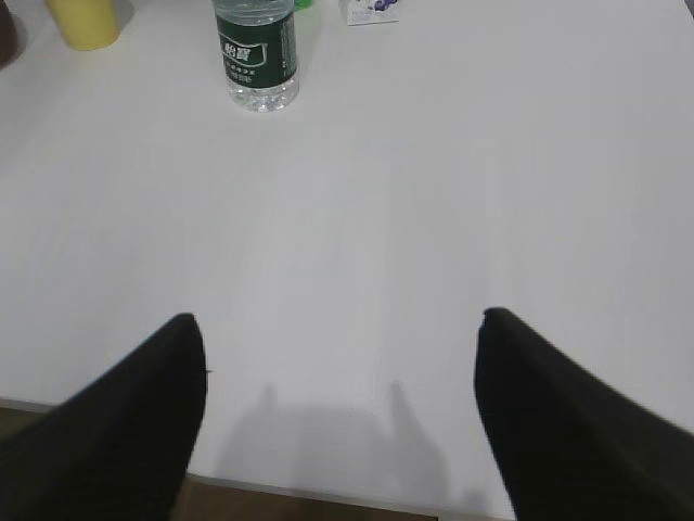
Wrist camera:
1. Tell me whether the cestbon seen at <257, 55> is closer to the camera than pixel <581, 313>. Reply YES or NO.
NO
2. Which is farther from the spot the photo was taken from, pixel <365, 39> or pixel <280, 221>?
Pixel <365, 39>
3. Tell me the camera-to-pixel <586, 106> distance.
About 0.430 meters
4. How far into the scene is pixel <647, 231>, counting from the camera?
About 0.355 meters
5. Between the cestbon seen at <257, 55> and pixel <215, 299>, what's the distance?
About 0.177 meters
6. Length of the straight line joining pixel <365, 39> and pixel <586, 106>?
About 0.200 meters
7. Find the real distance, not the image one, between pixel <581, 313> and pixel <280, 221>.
About 0.196 meters
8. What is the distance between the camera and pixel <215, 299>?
About 0.321 meters
